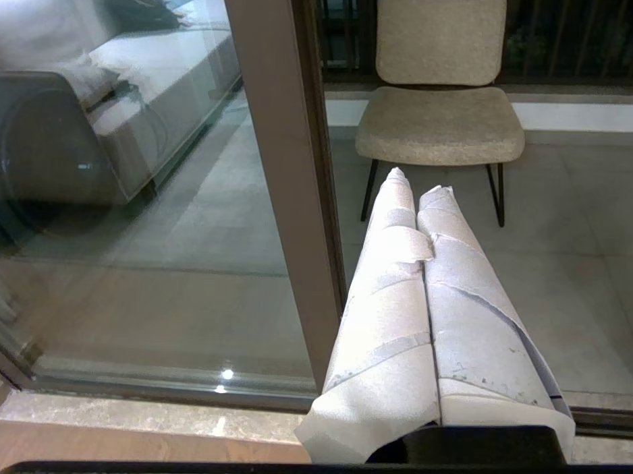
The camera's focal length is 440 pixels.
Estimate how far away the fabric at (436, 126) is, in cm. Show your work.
Physical size: about 63.3 cm
Edge pixels: (359, 126), (521, 127)
Apparent size = sqrt((521 - 359)^2 + (127 - 126)^2) = 162 px
Distance from the camera = focal length * physical size / apparent size = 440 * 63.3 / 162 = 171.9 cm
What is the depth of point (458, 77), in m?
1.999
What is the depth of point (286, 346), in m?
1.072
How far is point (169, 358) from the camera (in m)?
1.181
